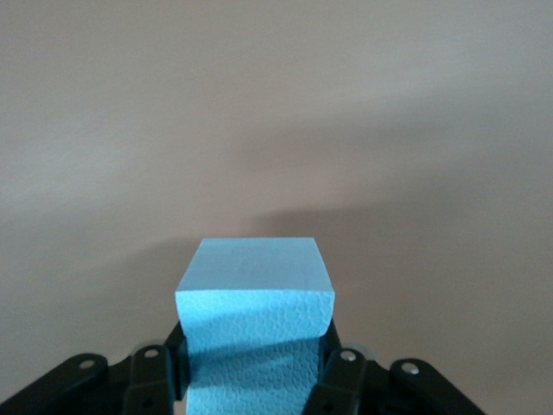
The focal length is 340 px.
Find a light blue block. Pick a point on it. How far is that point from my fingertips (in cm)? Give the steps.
Where the fingertips would meet: at (258, 337), depth ≈ 16.4 cm
Light blue block: at (254, 297), depth ≈ 12.1 cm
Ahead = object depth - fingertip depth = 12.1 - 16.4 = -4.3 cm
Right of the fingertips ≈ 0.1 cm
Down from the fingertips ≈ -3.1 cm
Total distance = √(ahead² + right² + down²) = √((-4.3)² + 0.1² + (-3.1)²) = 5.3 cm
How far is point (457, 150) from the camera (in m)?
0.245
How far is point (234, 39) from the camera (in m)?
0.215
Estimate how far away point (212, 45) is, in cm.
21.4
